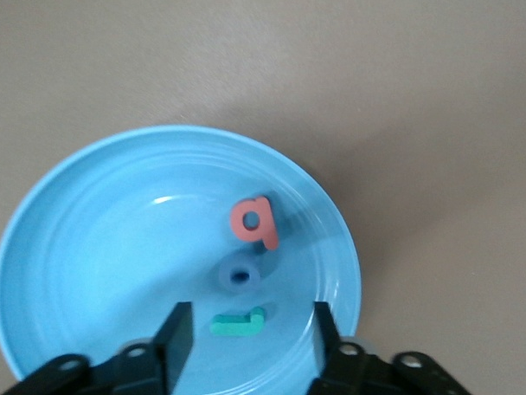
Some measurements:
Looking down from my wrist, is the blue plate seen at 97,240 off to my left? Yes.
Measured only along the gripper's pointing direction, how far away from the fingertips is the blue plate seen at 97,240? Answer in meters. Moving straight along its axis, the tool tip reaches the level of the blue plate seen at 97,240 after 0.031 m.
